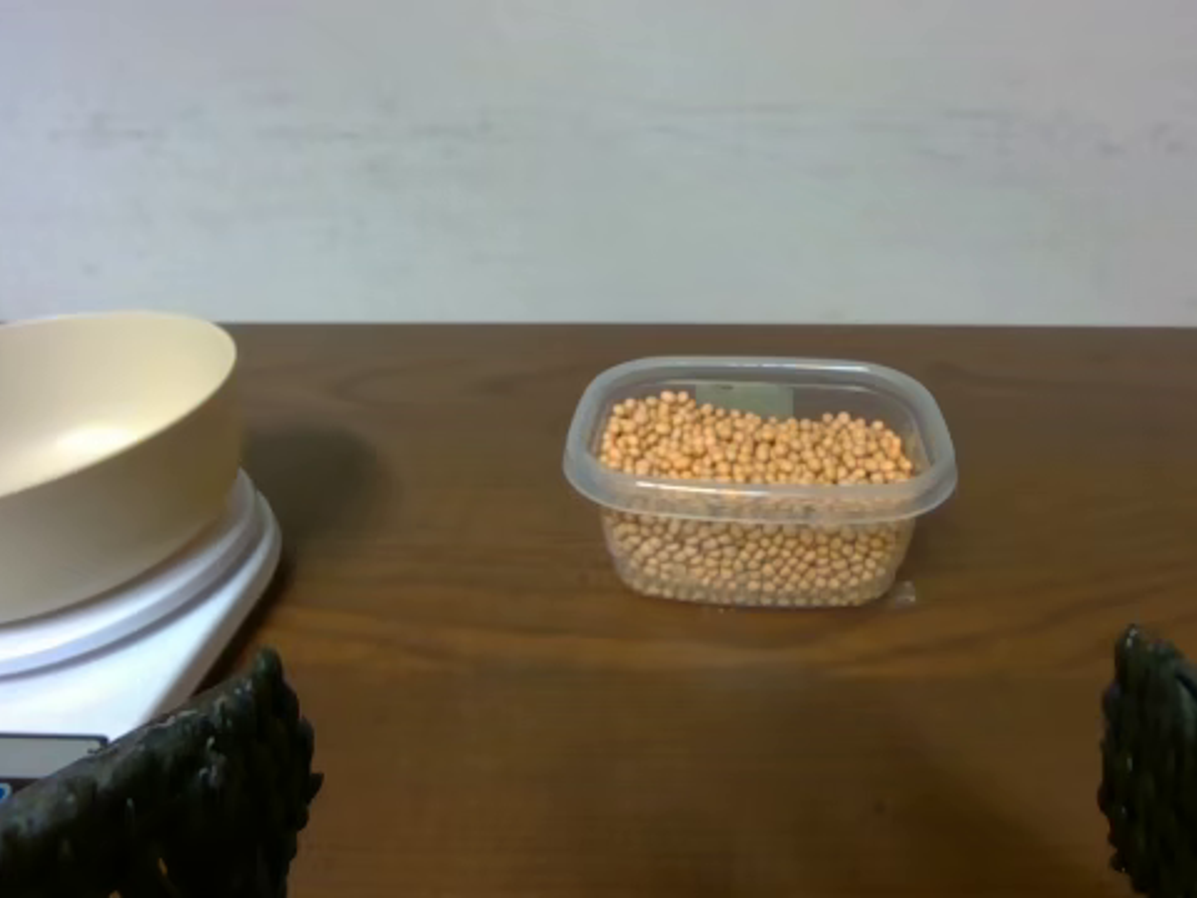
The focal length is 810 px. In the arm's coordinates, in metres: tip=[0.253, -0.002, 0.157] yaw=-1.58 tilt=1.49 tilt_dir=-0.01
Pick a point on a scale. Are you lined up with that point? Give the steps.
Scale: at (23, 689)
Spot straight below the gripper: below the picture
Error right in the picture ≈ -0.242 m
Error up in the picture ≈ 0.143 m
Picture right, in the arm's axes = (cos(yaw), sin(yaw)) = (cos(-1.58), sin(-1.58)) = (-0.009, -1.000)
Picture up, in the arm's axes = (-sin(yaw), cos(yaw)) = (1.000, -0.009)
Move = error right × picture right + error up × picture up = -0.242 × (-0.009, -1.000) + 0.143 × (1.000, -0.009) = (0.145, 0.241) m
Target = tip + move = (0.253, -0.002) + (0.145, 0.241) = (0.398, 0.239) m
Length of the move = √(0.145² + 0.241²) = 0.281 m
Lined up (within 0.02 m)? 0.281 ≥ 0.02, so no
